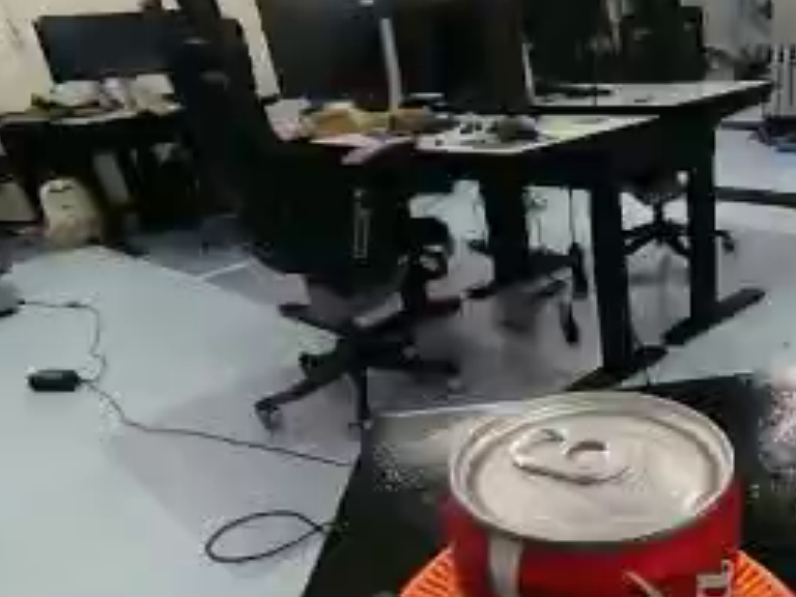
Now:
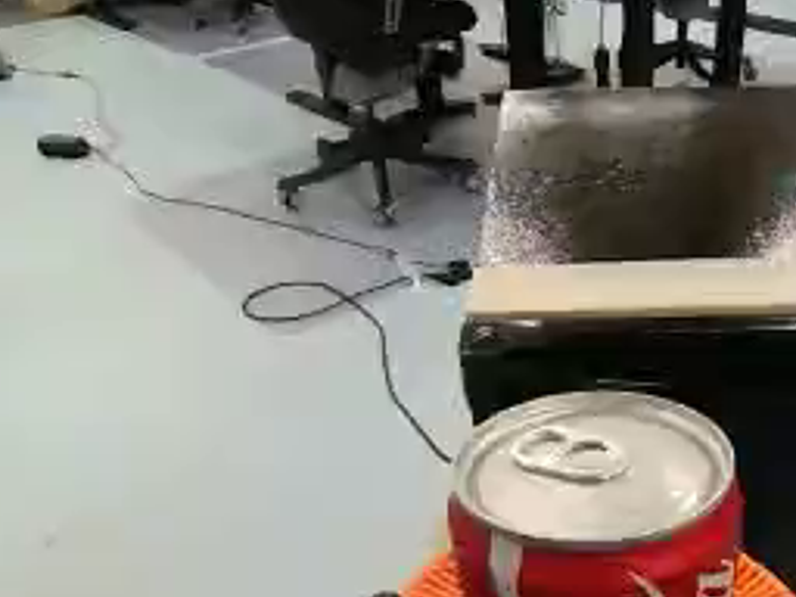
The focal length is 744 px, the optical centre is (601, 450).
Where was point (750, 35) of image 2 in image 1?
[726, 209]
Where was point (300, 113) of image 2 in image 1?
[290, 325]
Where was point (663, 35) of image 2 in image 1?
[639, 221]
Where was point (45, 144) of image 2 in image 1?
[35, 379]
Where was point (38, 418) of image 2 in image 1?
out of view
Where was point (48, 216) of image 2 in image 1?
[32, 450]
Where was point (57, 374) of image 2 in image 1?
out of view
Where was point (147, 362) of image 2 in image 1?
out of view
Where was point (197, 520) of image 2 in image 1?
out of view
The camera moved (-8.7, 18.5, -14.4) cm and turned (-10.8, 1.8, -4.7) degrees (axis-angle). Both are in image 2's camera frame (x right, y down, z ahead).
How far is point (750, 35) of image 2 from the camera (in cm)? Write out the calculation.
In image 1: (726, 209)
Lens distortion: small
Without the rotation = (726, 209) rotated by (10.8, -1.8, 4.7) degrees = (738, 55)
Shift in y = 55 - 35 = 20 px
Pixels from centre = 55 - 450 = -395 px
Depth = (focal length · move down - pixels from centre · move ahead) / shift = (744 · 18.5 - (-395) · (-14.4)) / 20 = (13764 - 5688) / 20 = 8076 / 20 = 403.8 cm
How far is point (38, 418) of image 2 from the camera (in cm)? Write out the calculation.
In image 1: out of view, so can't triangulate
Estimated depth ≈ 157.5 cm
